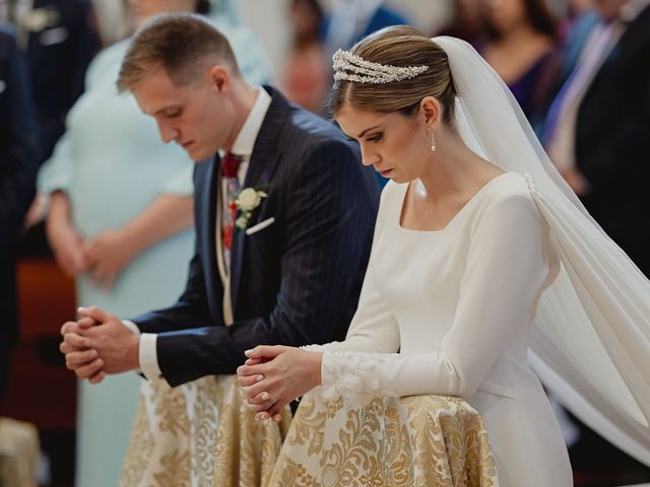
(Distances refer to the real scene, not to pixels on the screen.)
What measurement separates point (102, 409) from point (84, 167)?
84 cm

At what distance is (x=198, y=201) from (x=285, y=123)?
0.36 metres

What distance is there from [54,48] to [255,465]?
3142 mm

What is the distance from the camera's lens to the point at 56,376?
5812 mm

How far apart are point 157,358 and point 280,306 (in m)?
0.33

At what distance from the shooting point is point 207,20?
3.57m

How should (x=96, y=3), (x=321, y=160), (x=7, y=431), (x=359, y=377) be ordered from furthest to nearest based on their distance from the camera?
(x=96, y=3) > (x=7, y=431) > (x=321, y=160) > (x=359, y=377)

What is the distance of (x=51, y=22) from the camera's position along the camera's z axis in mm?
5754

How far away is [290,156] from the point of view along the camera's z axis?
3.33 m

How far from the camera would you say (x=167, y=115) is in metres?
3.46

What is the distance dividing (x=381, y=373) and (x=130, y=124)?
217 cm

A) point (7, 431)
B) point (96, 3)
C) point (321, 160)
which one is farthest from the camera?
point (96, 3)

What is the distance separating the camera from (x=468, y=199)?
9.15ft

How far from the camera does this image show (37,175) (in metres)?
4.77

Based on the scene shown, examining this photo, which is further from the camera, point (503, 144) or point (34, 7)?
point (34, 7)

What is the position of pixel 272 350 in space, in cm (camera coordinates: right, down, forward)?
(-10, 21, 271)

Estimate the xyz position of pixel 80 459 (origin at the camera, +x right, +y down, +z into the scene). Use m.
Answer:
(-0.86, 0.76, 4.77)

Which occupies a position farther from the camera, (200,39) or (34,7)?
(34,7)

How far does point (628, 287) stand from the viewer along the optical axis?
281 cm

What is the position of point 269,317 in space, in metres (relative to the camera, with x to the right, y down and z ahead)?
(-0.14, 0.18, 3.31)

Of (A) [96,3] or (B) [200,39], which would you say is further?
(A) [96,3]

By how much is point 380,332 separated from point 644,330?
1.90ft

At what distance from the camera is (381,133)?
2811mm
